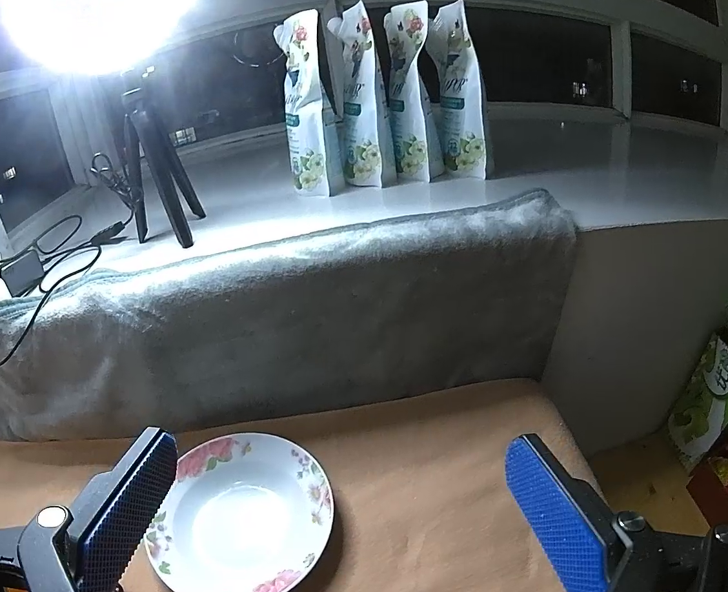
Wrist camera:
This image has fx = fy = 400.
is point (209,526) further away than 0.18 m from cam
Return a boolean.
true
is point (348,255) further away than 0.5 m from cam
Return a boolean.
false
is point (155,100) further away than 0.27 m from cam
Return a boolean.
true
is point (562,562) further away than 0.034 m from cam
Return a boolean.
true
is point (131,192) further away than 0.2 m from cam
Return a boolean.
true
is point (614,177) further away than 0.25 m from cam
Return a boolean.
true
